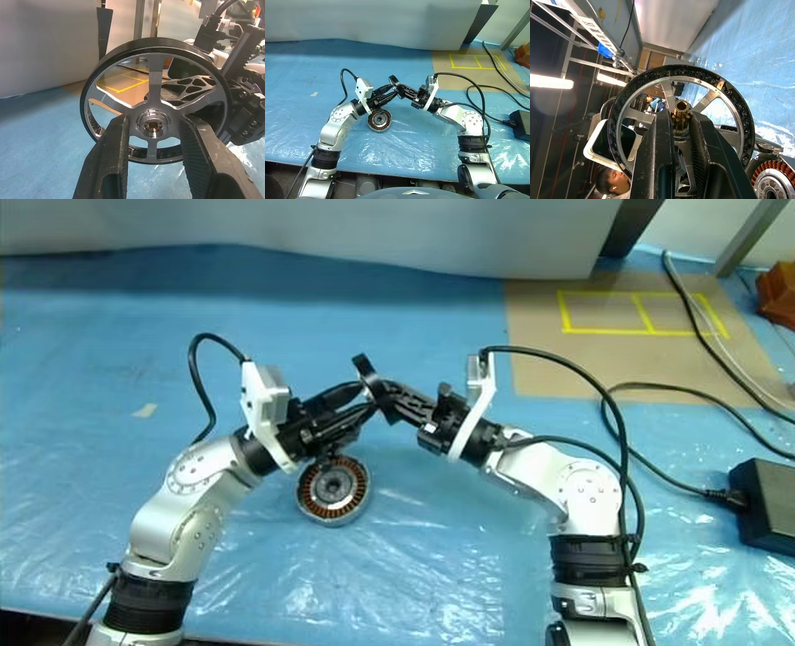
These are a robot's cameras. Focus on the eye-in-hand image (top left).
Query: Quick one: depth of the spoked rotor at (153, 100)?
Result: 9.1 centimetres
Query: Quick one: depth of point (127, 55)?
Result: 8.0 centimetres
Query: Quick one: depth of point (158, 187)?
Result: 24.2 centimetres
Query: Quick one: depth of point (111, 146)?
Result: 6.8 centimetres
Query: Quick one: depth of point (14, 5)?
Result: 46.3 centimetres
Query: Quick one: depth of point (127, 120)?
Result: 8.6 centimetres
